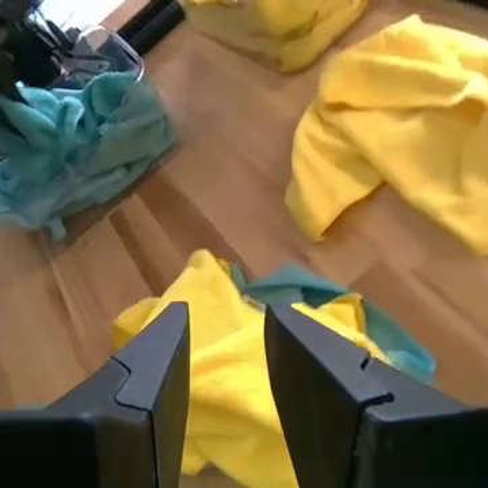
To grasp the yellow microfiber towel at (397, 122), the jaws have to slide right.
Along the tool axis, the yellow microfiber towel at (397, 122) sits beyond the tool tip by 281mm.
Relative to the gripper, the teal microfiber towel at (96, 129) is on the left.
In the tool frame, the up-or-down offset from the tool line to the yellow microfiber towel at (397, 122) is 23mm up.
